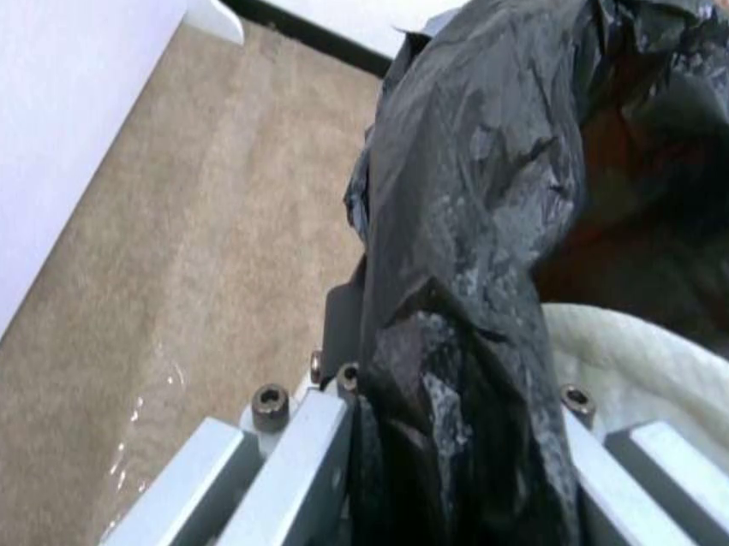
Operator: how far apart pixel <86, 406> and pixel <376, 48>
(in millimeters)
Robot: 933
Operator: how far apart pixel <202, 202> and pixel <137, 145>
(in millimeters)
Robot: 137
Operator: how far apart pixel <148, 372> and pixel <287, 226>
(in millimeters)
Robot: 295
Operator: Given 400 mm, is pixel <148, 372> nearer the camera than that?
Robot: No
